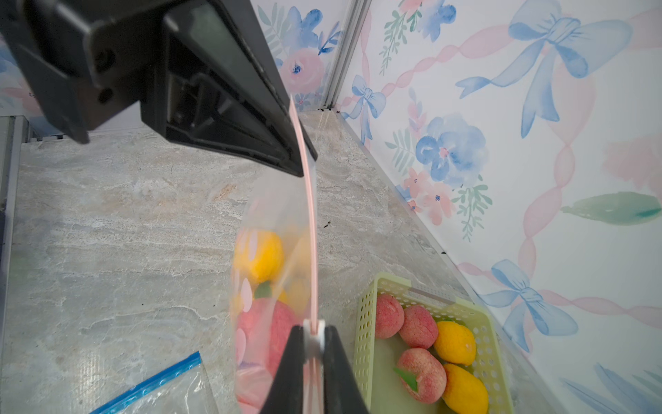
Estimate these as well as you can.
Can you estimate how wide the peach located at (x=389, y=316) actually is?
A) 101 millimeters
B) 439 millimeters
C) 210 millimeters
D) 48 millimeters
D
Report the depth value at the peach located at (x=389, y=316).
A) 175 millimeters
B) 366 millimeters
B
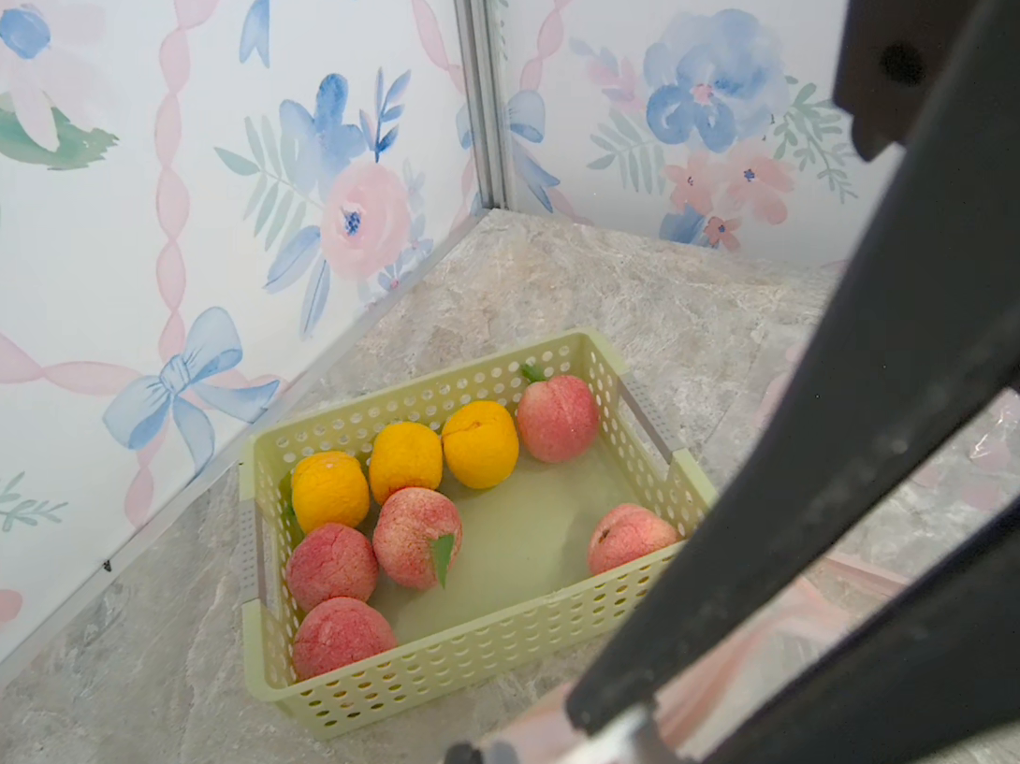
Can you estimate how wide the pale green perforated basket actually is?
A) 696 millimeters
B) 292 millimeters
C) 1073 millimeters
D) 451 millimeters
B
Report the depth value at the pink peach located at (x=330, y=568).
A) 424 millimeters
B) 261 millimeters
A
